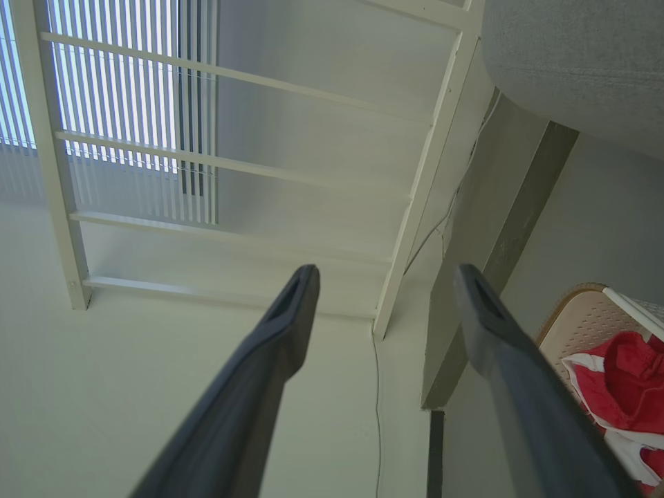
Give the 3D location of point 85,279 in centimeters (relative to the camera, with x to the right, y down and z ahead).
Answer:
(-70.9, 8.9, 105.4)

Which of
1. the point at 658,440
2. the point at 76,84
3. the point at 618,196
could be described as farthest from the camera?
the point at 76,84

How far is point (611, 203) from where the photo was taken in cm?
50.7

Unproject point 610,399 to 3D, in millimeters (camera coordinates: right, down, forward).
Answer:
(338, 185, 368)

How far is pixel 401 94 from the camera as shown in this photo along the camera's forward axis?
3.116 ft

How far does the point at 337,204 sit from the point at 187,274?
50.8 cm

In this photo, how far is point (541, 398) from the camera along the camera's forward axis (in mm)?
60

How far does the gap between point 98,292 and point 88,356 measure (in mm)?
182

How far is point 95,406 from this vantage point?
98.8 centimetres

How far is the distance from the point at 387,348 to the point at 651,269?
759 millimetres

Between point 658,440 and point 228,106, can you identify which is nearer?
point 658,440

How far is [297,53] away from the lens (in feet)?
2.987

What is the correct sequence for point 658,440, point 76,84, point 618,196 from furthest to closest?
point 76,84
point 618,196
point 658,440

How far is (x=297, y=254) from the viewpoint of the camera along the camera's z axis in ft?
3.650

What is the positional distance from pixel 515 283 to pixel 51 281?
1.301 m

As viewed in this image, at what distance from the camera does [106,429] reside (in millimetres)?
974

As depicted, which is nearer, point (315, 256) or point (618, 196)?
point (618, 196)

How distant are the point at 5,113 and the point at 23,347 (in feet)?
2.155

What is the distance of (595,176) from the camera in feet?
1.794

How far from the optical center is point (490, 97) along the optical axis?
0.875 meters

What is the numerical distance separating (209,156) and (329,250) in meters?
0.440

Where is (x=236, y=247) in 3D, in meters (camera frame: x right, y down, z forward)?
(-0.296, -0.005, 1.108)
